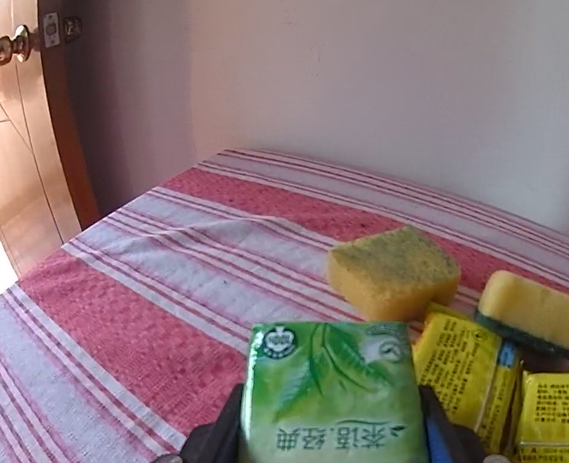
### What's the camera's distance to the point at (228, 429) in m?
The depth is 0.084 meters.

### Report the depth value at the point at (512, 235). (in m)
About 0.262 meters from the camera.

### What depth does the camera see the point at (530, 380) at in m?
Depth: 0.122 meters.

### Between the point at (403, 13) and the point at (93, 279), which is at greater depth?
The point at (403, 13), I'd say.

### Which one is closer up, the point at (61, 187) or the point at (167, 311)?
The point at (167, 311) is closest.

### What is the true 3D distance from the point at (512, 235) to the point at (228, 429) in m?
Around 0.273 meters, point to point.

